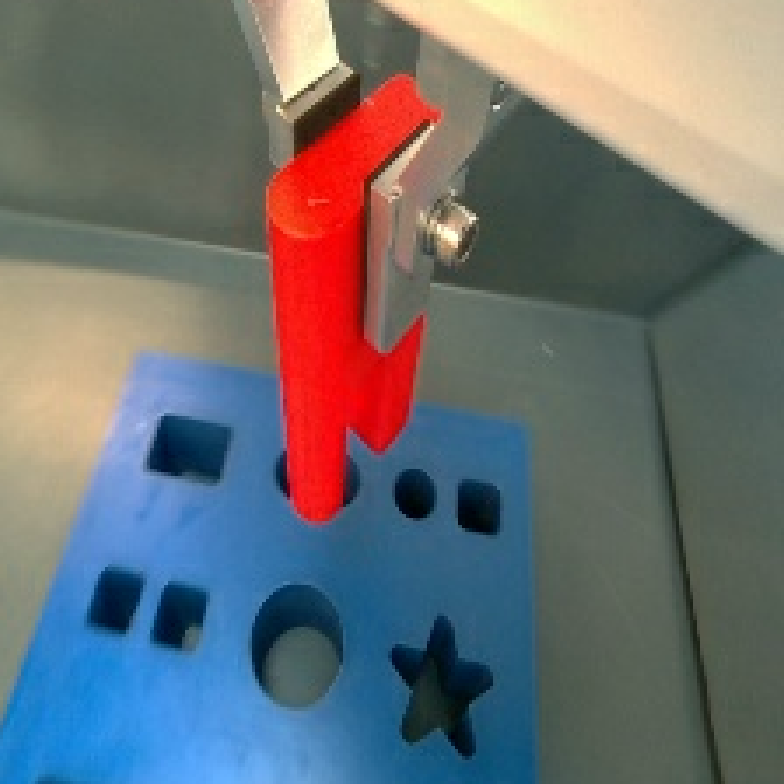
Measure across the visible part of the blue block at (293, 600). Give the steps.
Actual size ≈ 23.3 cm
Opposite edges: (47, 600), (533, 600)
Size in pixels = 533 − 47 = 486 px
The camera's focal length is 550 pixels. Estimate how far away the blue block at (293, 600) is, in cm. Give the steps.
Depth = focal length × actual size ÷ size in pixels = 550 × 23.3 ÷ 486 = 26.4 cm
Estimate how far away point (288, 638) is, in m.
0.294
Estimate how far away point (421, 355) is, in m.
0.388
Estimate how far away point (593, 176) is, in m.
0.357
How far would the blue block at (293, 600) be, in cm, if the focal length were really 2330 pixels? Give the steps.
Depth = focal length × actual size ÷ size in pixels = 2330 × 23.3 ÷ 486 = 111.7 cm
